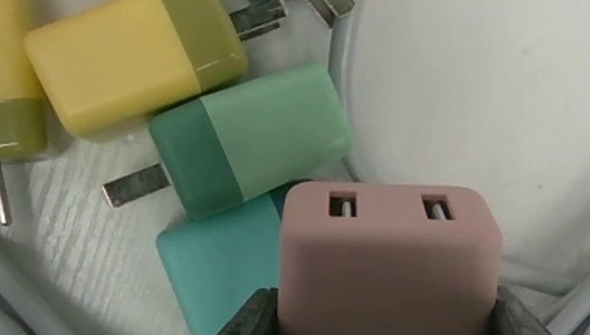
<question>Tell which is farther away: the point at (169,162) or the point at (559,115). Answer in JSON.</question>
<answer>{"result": "point at (559,115)"}</answer>
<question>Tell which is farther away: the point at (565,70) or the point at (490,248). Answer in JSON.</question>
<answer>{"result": "point at (565,70)"}</answer>
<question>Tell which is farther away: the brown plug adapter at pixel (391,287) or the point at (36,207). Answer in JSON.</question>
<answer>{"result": "point at (36,207)"}</answer>
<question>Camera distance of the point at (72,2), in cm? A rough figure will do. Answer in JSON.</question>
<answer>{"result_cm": 20}</answer>
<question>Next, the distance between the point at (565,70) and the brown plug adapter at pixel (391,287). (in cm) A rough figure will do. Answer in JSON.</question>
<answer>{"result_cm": 14}</answer>
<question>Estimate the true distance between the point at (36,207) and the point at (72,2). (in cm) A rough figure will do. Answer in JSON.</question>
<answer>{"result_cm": 6}</answer>
